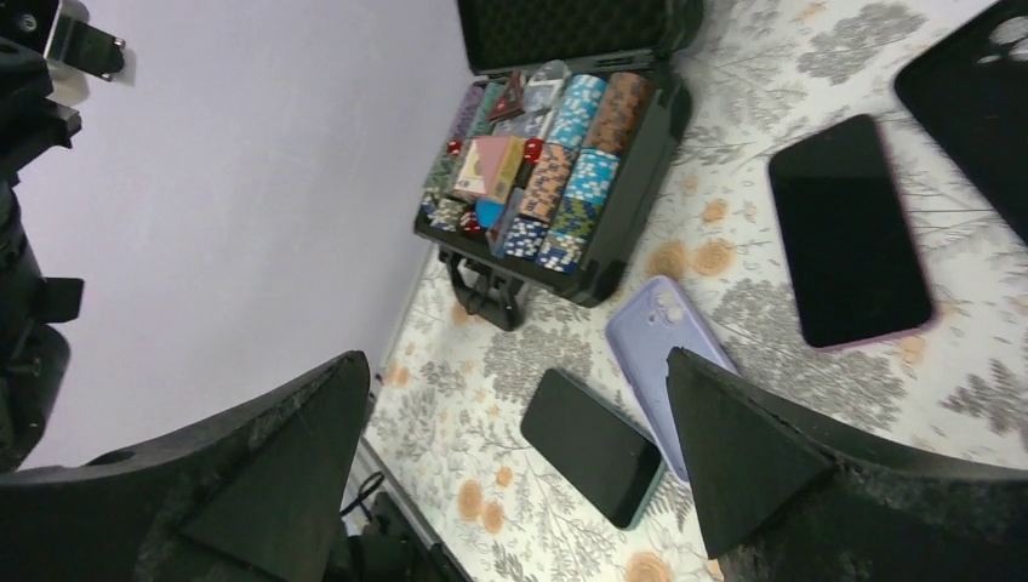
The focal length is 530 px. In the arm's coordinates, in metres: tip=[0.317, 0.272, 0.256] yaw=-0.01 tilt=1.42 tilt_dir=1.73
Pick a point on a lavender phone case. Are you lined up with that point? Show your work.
Lavender phone case: at (658, 324)
Spot straight below the gripper: (843, 458)
Error right in the image ≈ -0.103 m
Error up in the image ≈ 0.116 m
Image right, in the arm's axes = (cos(yaw), sin(yaw)) = (cos(-0.01), sin(-0.01)) = (1.000, -0.010)
Image up, in the arm's axes = (-sin(yaw), cos(yaw)) = (0.010, 1.000)
Move = error right * image right + error up * image up = -0.103 * (1.000, -0.010) + 0.116 * (0.010, 1.000) = (-0.102, 0.117) m
New position = tip + move = (0.317, 0.272) + (-0.102, 0.117) = (0.215, 0.389) m
Length of the move = sqrt((-0.102)^2 + 0.117^2) = 0.155 m
Lined up (within 0.02 m)? 0.155 >= 0.02, so no
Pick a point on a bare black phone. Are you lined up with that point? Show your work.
Bare black phone: at (851, 251)
Spot straight below the gripper: (843, 458)
Error right in the image ≈ 0.039 m
Error up in the image ≈ 0.116 m
Image right, in the arm's axes = (cos(yaw), sin(yaw)) = (cos(-0.01), sin(-0.01)) = (1.000, -0.010)
Image up, in the arm's axes = (-sin(yaw), cos(yaw)) = (0.010, 1.000)
Move = error right * image right + error up * image up = 0.039 * (1.000, -0.010) + 0.116 * (0.010, 1.000) = (0.040, 0.116) m
New position = tip + move = (0.317, 0.272) + (0.040, 0.116) = (0.357, 0.388) m
Length of the move = sqrt(0.040^2 + 0.116^2) = 0.123 m
Lined up (within 0.02 m)? 0.123 >= 0.02, so no
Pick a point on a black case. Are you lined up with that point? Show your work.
Black case: at (609, 36)
Spot straight below the gripper: (843, 458)
Error right in the image ≈ -0.077 m
Error up in the image ≈ 0.379 m
Image right, in the arm's axes = (cos(yaw), sin(yaw)) = (cos(-0.01), sin(-0.01)) = (1.000, -0.010)
Image up, in the arm's axes = (-sin(yaw), cos(yaw)) = (0.010, 1.000)
Move = error right * image right + error up * image up = -0.077 * (1.000, -0.010) + 0.379 * (0.010, 1.000) = (-0.073, 0.380) m
New position = tip + move = (0.317, 0.272) + (-0.073, 0.380) = (0.244, 0.652) m
Length of the move = sqrt((-0.073)^2 + 0.380^2) = 0.387 m
Lined up (within 0.02 m)? 0.387 >= 0.02, so no
